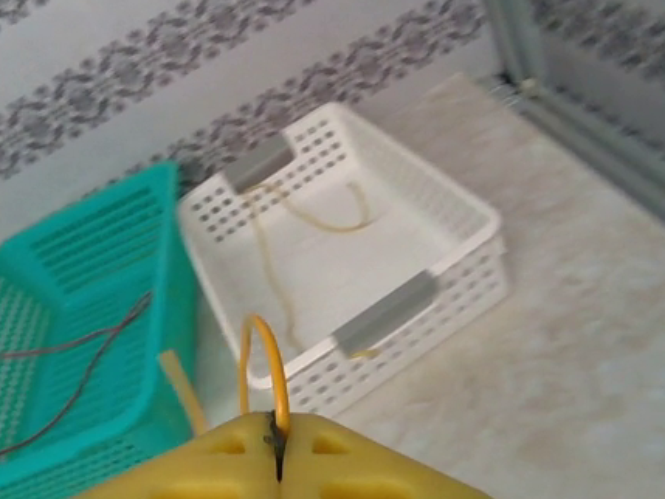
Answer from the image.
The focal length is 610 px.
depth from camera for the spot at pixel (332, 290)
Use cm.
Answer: 56.1
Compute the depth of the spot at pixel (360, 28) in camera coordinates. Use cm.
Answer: 67.5
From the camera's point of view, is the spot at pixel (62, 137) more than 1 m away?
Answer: No.
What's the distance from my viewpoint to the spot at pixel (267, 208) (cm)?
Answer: 66.6
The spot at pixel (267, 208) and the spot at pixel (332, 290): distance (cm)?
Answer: 15.1
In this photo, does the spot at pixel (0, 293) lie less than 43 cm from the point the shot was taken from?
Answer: No.
